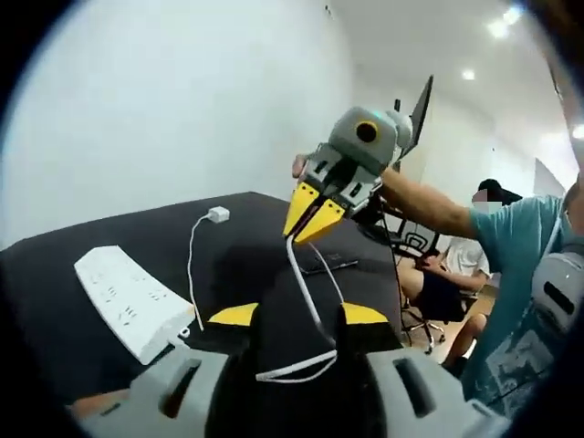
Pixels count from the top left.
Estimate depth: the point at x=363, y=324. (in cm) 7.8 centimeters
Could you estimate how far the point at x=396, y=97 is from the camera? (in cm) 186.7 centimeters
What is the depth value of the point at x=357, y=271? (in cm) 42.0 centimeters
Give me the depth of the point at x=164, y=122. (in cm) 41.5 centimeters
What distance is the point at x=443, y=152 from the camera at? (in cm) 186.8 centimeters
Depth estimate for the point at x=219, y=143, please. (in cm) 65.6 centimeters
